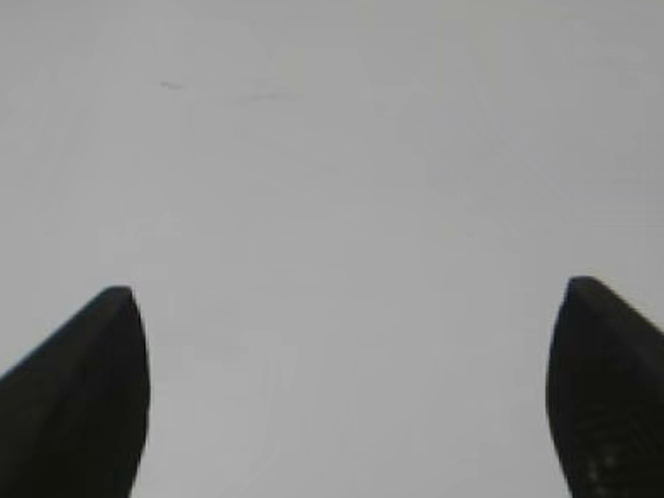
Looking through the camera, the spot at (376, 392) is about 0.36 m away.
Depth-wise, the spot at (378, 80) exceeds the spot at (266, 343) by 0.08 m.
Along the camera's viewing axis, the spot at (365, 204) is 0.42 m out.
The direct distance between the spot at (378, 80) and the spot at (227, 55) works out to 0.09 m.
